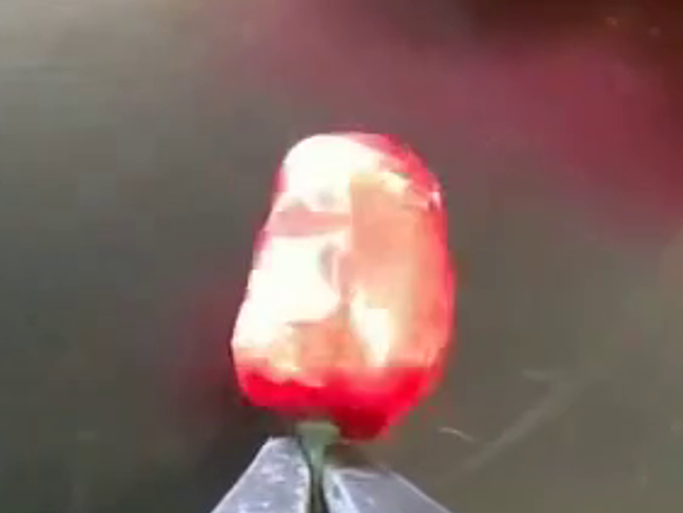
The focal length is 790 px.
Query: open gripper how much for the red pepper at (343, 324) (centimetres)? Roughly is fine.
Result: about 3 centimetres
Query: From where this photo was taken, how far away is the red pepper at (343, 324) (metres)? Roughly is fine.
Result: about 0.10 metres
